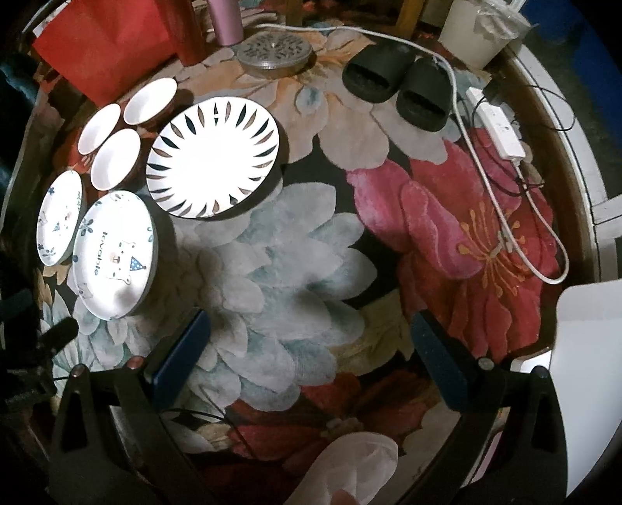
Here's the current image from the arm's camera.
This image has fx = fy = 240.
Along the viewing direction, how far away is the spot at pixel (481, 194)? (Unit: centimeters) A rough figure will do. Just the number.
32
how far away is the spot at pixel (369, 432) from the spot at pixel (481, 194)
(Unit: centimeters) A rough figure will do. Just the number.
41
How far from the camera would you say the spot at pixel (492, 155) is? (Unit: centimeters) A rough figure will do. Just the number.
34
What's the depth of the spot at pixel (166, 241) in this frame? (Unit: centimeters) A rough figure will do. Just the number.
29
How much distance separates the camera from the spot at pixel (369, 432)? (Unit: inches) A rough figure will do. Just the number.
9
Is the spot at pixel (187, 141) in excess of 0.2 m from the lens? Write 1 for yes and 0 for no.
1
